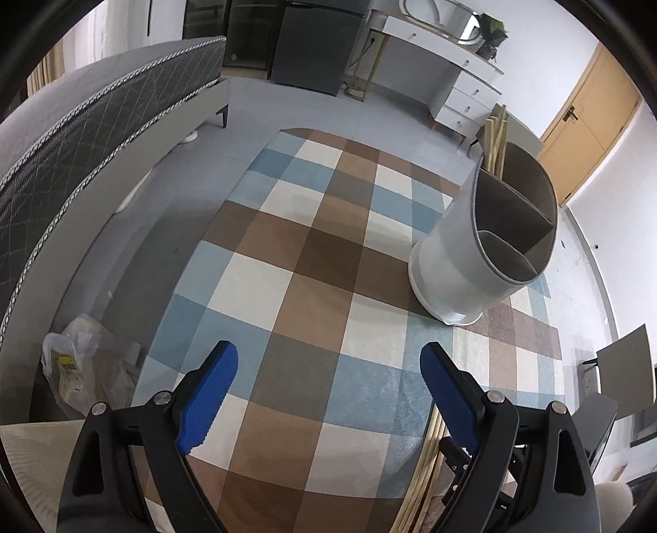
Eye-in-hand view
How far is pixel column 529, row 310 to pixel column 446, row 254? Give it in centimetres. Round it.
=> 26 centimetres
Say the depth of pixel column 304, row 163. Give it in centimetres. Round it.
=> 34 centimetres
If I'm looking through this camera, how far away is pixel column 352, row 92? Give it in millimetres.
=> 1472 millimetres
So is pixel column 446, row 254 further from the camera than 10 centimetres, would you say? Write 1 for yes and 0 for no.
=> 1
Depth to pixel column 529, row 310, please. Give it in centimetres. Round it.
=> 31 centimetres
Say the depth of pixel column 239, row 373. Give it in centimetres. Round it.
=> 19 centimetres
